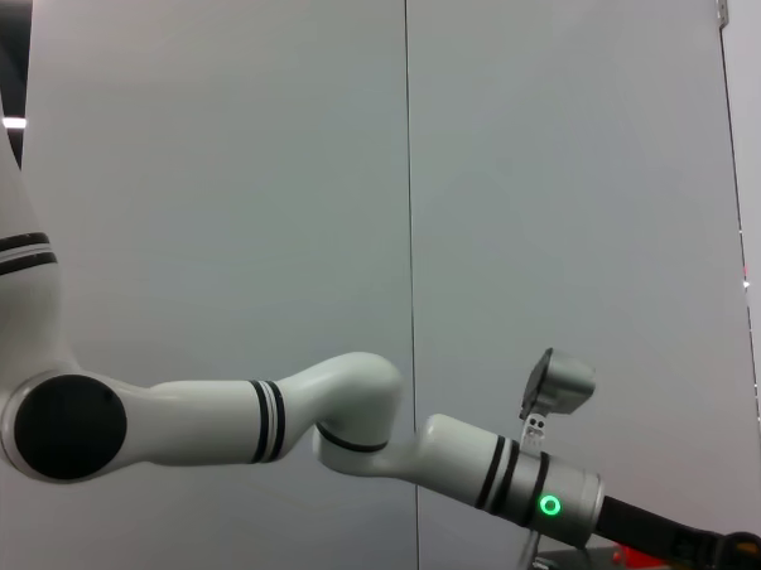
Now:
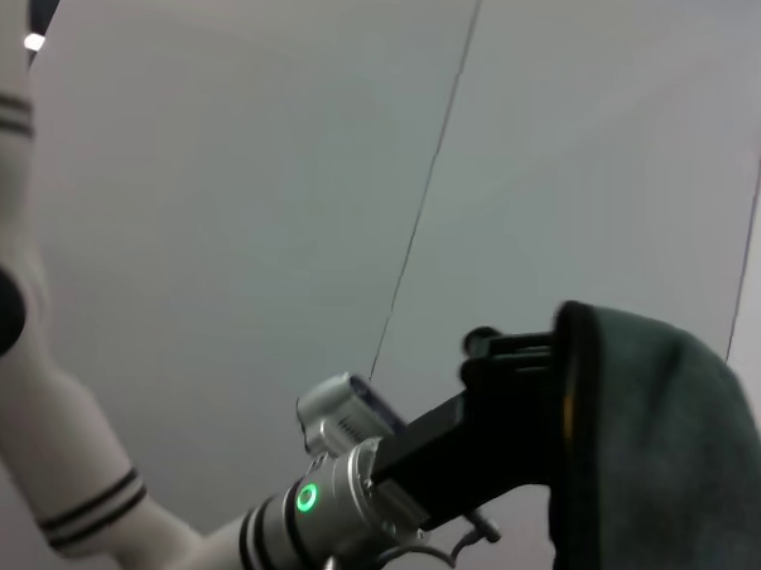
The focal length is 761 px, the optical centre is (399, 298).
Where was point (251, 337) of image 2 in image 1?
[303, 367]
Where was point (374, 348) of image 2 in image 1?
[414, 337]
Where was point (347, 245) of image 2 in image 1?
[356, 253]
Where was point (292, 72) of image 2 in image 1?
[249, 116]
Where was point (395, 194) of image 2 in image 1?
[382, 191]
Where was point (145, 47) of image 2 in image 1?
[113, 146]
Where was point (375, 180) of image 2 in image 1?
[360, 185]
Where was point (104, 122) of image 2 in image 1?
[104, 228]
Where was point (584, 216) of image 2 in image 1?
[563, 141]
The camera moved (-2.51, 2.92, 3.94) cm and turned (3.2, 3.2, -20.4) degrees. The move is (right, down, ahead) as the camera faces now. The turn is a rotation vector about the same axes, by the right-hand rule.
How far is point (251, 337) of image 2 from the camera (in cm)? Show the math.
Same point in image 1: (303, 367)
Lens distortion: small
With the camera's turn undone = (303, 367) rotated by (-3.2, -3.2, 20.4) degrees = (234, 364)
Parallax in y = 364 - 337 = 27 px
Pixels from centre = 364 - 298 = 66 px
Depth = (focal length × move down - pixels from centre × move ahead) / parallax = (761 × 2.92 - 66 × 3.94) / 27 = (2222.12 - 260.04) / 27 = 1962.08 / 27 = 72.7 cm
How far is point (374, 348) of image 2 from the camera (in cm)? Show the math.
Same point in image 1: (414, 337)
Lens distortion: small
With the camera's turn undone = (414, 337) rotated by (-3.2, -3.2, 20.4) degrees = (350, 374)
Parallax in y = 374 - 348 = 26 px
Pixels from centre = 374 - 298 = 76 px
Depth = (focal length × move down - pixels from centre × move ahead) / parallax = (761 × 2.92 - 76 × 3.94) / 26 = (2222.12 - 299.44) / 26 = 1922.68 / 26 = 73.9 cm
